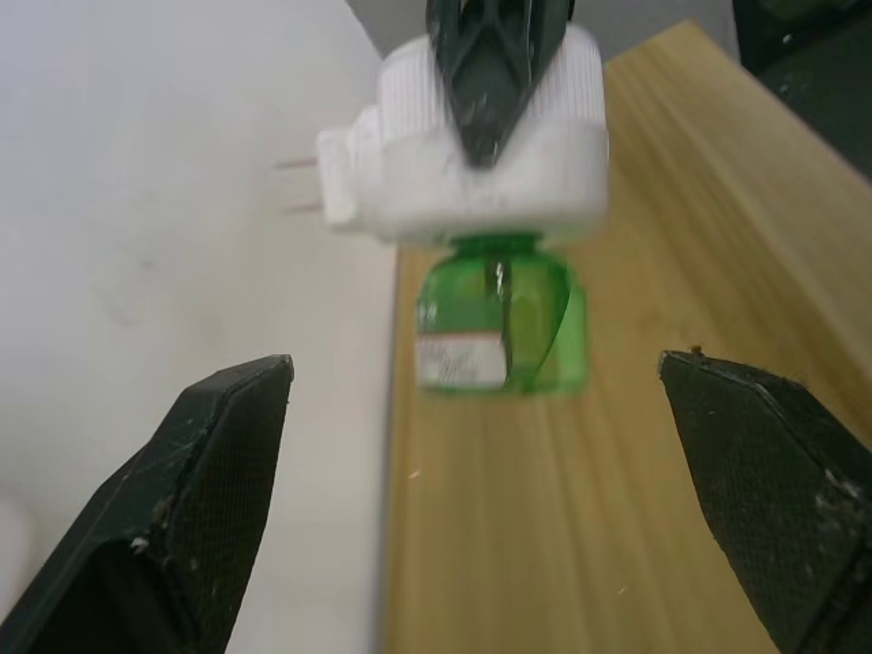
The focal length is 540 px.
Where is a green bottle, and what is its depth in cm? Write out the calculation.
Pixel: (500, 305)
Edge pixels: (417, 313), (585, 313)
Size in the image = 585 - 417 = 168 px
True size ≈ 3.7 cm
Distance from the camera = focal length · true size / size in the image = 540 · 3.7 / 168 = 11.9 cm
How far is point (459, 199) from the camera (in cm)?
10.6
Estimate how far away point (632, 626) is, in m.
0.209
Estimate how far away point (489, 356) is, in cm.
11.1
